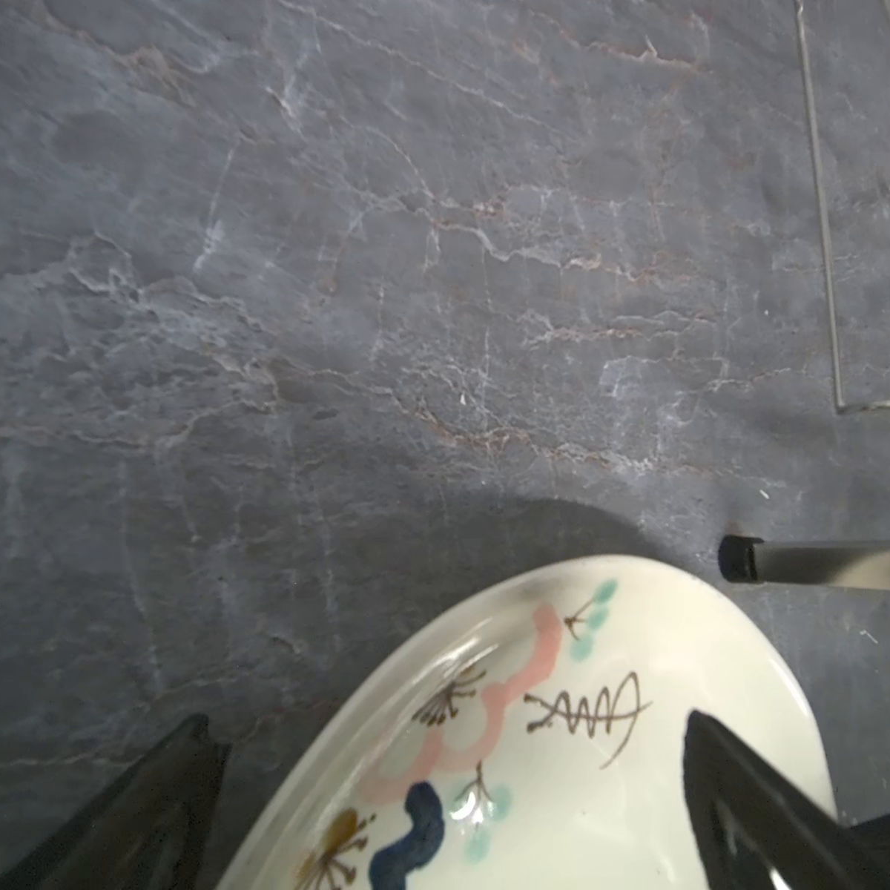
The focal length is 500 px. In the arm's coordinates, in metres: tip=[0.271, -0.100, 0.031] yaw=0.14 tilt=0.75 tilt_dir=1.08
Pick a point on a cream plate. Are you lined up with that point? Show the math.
Cream plate: at (495, 765)
Going straight down, the gripper lands at: (393, 694)
Error right in the picture ≈ 0.033 m
Error up in the picture ≈ -0.025 m
Picture right, in the arm's axes = (cos(yaw), sin(yaw)) = (cos(0.14), sin(0.14)) = (0.990, 0.140)
Picture up, in the arm's axes = (-sin(yaw), cos(yaw)) = (-0.140, 0.990)
Move = error right · picture right + error up · picture up = 0.033 · (0.990, 0.140) + (-0.025) · (-0.140, 0.990) = (0.036, -0.020) m
Goal = tip + move = (0.271, -0.100) + (0.036, -0.020) = (0.307, -0.120) m
Distance to move = √(0.036² + (-0.020)²) = 0.041 m
Lined up (within 0.02 m)? 0.041 ≥ 0.02, so no
